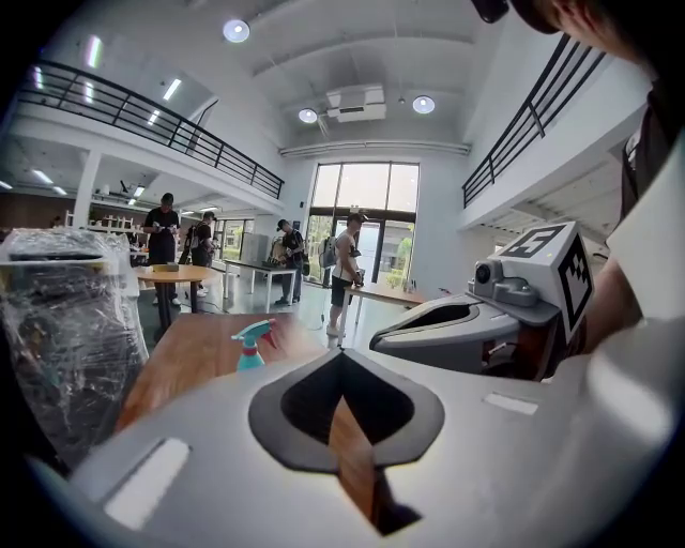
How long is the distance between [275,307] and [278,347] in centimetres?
259.7

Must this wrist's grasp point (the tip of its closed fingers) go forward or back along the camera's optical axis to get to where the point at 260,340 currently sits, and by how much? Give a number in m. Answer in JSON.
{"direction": "forward", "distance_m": 0.433}

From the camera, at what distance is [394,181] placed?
4.50m

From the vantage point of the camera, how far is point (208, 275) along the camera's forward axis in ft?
4.49

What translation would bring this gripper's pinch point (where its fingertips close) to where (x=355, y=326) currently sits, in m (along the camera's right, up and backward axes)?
(0.220, -0.903, -2.553)

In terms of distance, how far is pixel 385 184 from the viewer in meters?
4.58

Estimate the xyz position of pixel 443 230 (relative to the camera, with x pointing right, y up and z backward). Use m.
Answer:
(2.746, 1.096, -3.919)

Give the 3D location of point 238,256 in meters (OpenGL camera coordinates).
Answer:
(-3.908, 0.547, -5.452)

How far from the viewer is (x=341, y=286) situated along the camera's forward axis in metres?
2.09

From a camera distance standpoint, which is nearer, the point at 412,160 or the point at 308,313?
the point at 308,313

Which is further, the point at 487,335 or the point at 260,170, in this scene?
the point at 260,170

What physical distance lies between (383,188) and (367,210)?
84.8 centimetres

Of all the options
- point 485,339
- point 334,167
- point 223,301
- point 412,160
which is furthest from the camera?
point 334,167

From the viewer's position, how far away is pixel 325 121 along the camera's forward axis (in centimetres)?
395.9

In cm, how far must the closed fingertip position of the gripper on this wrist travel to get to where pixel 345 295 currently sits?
179.6

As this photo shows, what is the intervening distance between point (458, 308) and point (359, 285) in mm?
1948

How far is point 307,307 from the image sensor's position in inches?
126.20

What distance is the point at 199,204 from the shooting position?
13.781 feet

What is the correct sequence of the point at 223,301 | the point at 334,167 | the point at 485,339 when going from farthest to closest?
1. the point at 334,167
2. the point at 223,301
3. the point at 485,339

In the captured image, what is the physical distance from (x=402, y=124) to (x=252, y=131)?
173.43 inches

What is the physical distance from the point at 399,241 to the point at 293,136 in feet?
17.38

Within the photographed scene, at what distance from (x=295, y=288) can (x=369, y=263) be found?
2.43 metres

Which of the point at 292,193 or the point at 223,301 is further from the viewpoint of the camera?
the point at 292,193

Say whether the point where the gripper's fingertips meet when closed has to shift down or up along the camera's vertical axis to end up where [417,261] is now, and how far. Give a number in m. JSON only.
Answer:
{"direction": "up", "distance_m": 0.304}

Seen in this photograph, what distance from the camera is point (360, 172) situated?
15.641 ft

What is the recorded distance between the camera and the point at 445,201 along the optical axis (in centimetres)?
383.6

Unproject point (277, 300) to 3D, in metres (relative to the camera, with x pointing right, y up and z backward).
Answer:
(-1.375, -0.625, -3.277)
